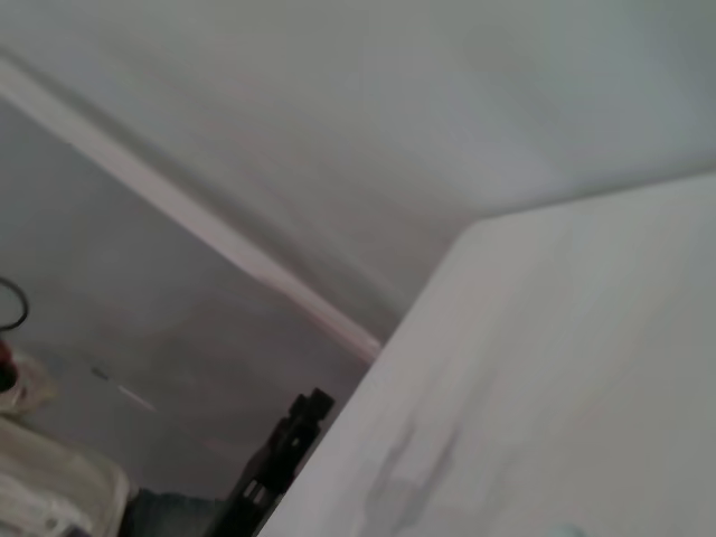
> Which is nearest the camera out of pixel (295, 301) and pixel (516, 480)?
Pixel (516, 480).
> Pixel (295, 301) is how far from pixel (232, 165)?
34.9 centimeters.
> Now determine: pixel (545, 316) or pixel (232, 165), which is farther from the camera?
Pixel (232, 165).
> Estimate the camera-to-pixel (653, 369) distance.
40.8 centimeters.
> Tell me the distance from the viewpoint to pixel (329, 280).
121.6 centimeters.
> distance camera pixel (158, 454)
143.5 centimeters.
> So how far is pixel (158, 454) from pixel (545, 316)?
112.5 centimeters.
